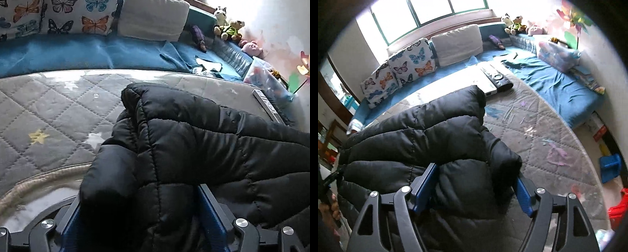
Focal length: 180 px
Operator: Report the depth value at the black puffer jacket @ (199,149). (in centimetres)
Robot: 13.3 cm
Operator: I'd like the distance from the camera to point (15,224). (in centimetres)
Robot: 12.9 cm
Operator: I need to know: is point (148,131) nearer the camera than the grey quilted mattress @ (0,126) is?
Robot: yes
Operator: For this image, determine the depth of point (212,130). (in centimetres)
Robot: 15.0 cm
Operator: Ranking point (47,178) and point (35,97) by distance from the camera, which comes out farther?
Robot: point (35,97)
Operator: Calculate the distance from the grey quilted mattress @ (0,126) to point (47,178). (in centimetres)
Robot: 13.3 cm
